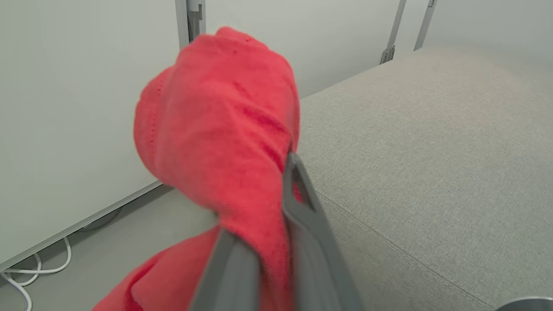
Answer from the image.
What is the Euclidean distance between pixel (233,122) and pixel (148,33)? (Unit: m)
Around 0.662 m
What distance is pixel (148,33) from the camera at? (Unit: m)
Around 0.646 m
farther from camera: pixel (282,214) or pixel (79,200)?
Pixel (79,200)
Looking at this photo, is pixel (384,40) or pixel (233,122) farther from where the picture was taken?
Pixel (384,40)
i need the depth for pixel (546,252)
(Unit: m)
Around 0.391 m
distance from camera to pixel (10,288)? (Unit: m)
Around 0.674 m
